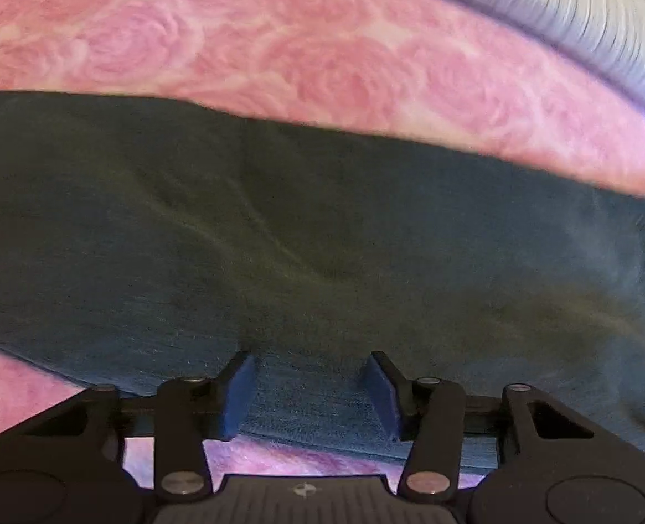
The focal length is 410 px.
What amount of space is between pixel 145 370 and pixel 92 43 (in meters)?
0.283

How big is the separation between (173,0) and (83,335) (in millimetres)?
325

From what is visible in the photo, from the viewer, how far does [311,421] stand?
0.185 metres

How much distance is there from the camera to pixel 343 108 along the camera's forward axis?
0.297 m

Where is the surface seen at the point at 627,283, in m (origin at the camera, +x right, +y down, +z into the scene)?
(0.255, 0.018, 0.277)

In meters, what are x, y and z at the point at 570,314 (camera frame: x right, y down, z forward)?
(0.175, 0.037, 0.253)

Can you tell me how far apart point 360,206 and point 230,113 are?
0.107 metres

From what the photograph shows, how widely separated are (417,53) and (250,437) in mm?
360

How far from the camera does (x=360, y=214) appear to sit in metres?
0.248

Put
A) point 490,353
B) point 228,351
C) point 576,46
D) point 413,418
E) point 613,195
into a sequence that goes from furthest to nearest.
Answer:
1. point 576,46
2. point 613,195
3. point 490,353
4. point 228,351
5. point 413,418

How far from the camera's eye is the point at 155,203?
221mm

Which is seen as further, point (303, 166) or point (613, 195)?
point (613, 195)

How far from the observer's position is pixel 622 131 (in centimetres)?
41.7

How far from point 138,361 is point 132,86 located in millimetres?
204

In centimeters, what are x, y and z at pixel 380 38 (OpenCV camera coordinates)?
(5.8, -21.7, 35.8)

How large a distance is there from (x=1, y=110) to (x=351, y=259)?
27.9cm

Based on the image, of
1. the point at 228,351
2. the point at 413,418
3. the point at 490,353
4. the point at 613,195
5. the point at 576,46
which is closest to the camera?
the point at 413,418

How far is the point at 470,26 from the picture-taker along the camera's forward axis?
42.2cm

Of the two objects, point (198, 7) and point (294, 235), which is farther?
point (198, 7)

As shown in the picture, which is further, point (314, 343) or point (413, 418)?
point (314, 343)

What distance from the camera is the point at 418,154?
0.281 meters

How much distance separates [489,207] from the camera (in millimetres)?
277

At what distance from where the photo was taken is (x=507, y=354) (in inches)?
9.00
